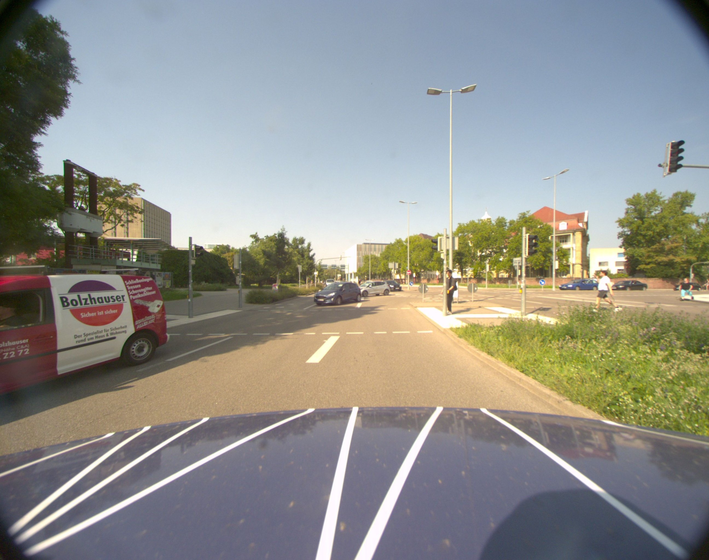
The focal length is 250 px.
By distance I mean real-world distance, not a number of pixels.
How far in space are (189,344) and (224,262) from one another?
43.0m

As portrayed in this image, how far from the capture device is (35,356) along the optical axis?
3.42 m

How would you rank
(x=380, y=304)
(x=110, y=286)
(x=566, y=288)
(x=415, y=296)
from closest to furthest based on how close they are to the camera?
1. (x=110, y=286)
2. (x=380, y=304)
3. (x=415, y=296)
4. (x=566, y=288)

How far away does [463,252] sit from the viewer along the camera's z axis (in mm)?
56328

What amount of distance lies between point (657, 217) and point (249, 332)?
281 feet

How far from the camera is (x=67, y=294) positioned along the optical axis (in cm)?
390

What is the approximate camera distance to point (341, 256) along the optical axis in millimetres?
42754

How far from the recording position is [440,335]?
23.6ft

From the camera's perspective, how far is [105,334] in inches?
168

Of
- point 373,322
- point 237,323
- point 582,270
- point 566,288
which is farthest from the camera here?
point 582,270

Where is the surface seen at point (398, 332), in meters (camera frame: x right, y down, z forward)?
(1.34, 1.55, 7.79)

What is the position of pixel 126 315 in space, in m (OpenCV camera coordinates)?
(-4.28, 0.61, 4.65)

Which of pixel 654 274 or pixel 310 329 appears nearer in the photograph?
pixel 310 329

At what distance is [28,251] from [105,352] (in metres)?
14.5

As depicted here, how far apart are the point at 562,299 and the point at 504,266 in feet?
169

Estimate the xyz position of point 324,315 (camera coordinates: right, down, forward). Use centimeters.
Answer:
(-150, 159, 1192)

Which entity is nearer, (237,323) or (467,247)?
(237,323)

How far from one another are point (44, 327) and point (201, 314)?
9.49m

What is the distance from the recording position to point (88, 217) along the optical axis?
69.8 ft

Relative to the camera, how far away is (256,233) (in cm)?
5574

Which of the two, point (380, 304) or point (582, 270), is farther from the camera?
point (582, 270)

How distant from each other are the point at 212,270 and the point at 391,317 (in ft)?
124

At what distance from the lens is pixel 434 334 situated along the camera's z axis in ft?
24.2
